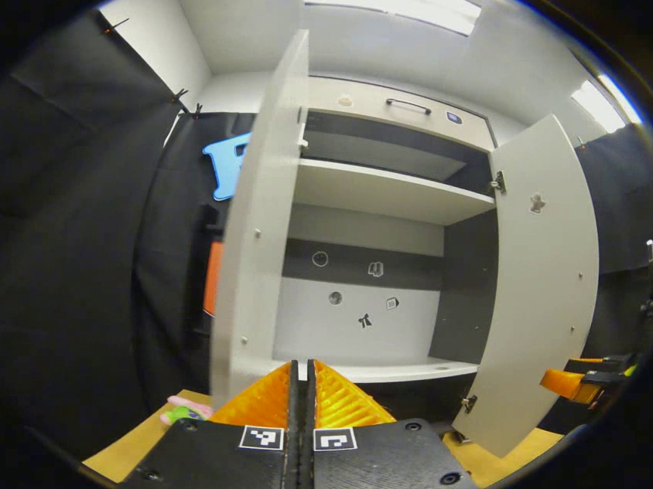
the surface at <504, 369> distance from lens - 317 mm
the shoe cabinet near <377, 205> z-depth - 585 mm
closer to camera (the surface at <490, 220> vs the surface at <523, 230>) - the surface at <523, 230>
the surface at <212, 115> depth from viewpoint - 858 mm
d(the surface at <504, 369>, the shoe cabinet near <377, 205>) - 506 mm
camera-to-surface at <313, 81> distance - 446 mm
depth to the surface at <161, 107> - 634 mm
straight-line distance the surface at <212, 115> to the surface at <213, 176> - 364 mm
